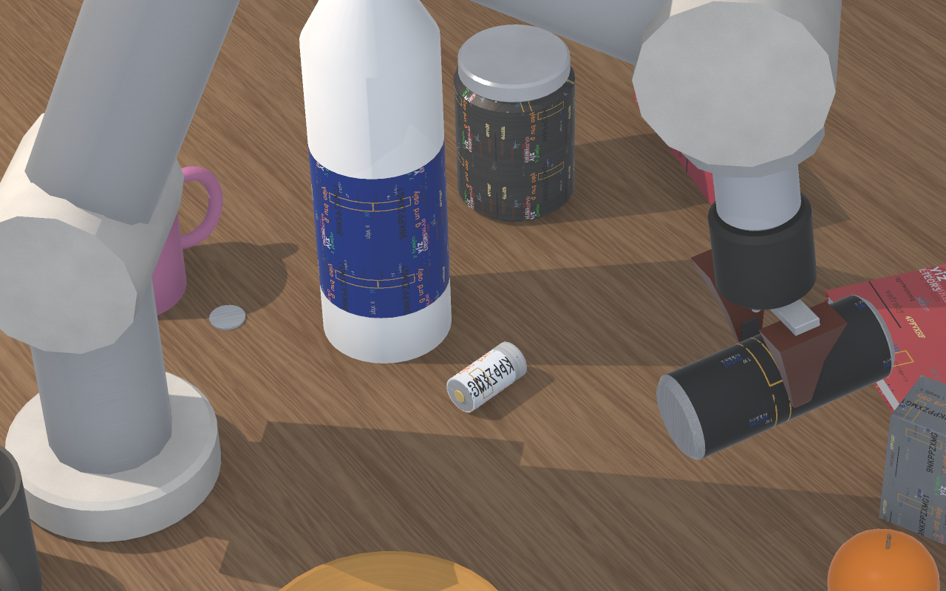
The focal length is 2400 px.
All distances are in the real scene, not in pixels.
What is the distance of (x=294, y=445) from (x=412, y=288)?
12.9 centimetres

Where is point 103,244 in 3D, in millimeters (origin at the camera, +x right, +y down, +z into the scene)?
(-206, -29, 1345)

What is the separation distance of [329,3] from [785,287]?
1.127 feet

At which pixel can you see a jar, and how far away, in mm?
[514,123], 1667 mm

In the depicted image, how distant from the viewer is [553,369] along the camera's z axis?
1607 mm

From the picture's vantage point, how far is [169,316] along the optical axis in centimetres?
165.8

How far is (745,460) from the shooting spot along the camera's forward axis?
1535 millimetres

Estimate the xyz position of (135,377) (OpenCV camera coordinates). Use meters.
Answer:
(-0.204, 0.049, 1.453)

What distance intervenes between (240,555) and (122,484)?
0.09m

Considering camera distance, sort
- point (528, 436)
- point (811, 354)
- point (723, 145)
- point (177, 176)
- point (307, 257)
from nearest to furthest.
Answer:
point (723, 145) < point (811, 354) < point (177, 176) < point (528, 436) < point (307, 257)

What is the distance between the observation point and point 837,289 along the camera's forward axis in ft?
5.37

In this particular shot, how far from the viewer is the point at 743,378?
1374mm

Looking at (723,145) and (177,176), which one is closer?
(723,145)

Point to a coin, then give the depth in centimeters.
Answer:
(227, 317), 165.3 centimeters

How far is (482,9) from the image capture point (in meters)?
1.94

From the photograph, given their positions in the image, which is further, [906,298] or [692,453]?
[906,298]

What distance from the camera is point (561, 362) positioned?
5.287 feet

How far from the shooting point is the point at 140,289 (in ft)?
4.52

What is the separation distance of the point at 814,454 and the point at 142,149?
488 millimetres
